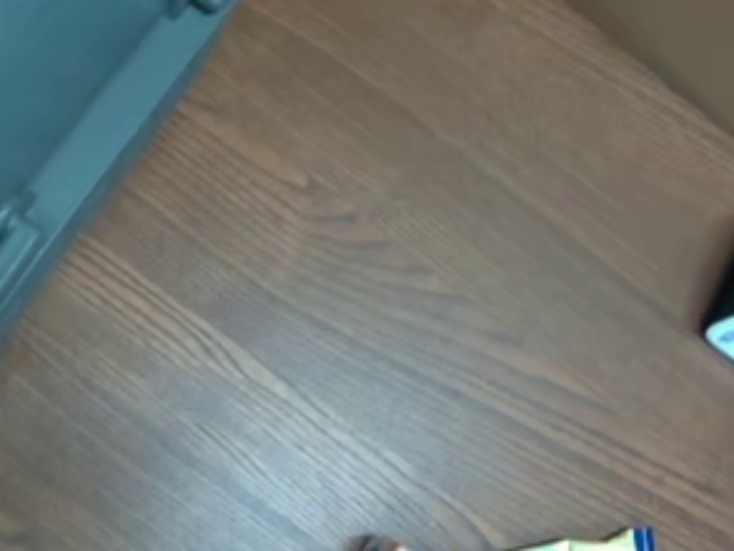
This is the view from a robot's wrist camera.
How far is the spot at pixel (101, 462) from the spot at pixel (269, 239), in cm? 17.8 centimetres
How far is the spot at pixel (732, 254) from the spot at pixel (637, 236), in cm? 8.5 centimetres
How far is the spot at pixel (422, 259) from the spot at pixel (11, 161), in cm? 27.4 centimetres
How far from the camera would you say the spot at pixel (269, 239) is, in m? 0.540 metres
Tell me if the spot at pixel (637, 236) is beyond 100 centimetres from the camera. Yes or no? No
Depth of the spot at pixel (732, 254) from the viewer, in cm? 65.5 centimetres
